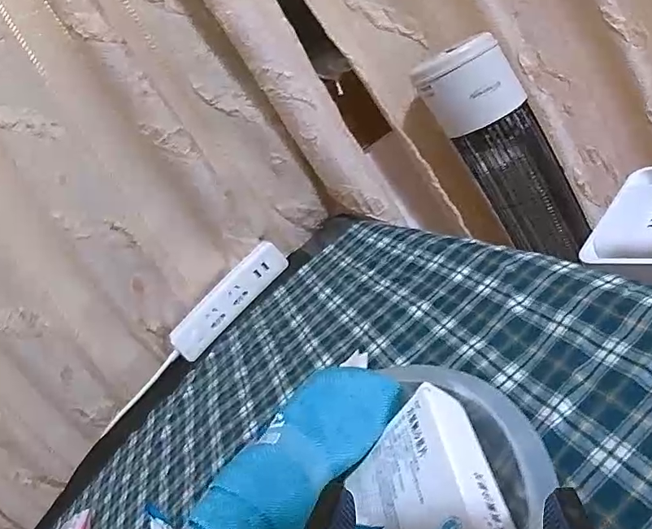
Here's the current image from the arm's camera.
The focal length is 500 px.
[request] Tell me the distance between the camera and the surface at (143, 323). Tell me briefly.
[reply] Roughly 66.4 cm from the viewpoint.
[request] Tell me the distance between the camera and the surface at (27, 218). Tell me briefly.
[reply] It's roughly 58.5 cm from the lens.
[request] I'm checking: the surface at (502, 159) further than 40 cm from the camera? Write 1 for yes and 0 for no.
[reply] 1
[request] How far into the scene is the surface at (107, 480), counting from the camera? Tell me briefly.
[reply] It's roughly 54.4 cm from the lens.
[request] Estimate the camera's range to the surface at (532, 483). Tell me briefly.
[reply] Roughly 13.7 cm from the viewpoint.
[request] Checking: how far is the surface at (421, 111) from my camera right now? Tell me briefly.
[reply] About 64.5 cm from the camera.
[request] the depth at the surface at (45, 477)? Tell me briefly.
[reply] Somewhere near 65.0 cm.
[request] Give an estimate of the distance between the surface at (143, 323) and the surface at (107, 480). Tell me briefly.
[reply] ~21.5 cm
